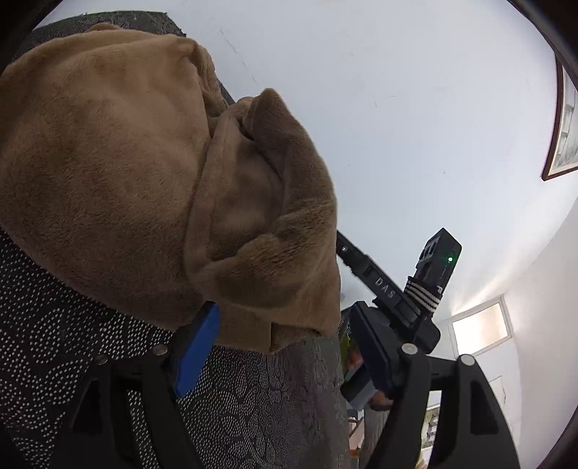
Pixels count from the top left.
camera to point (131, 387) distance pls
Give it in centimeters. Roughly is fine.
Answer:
5 centimetres
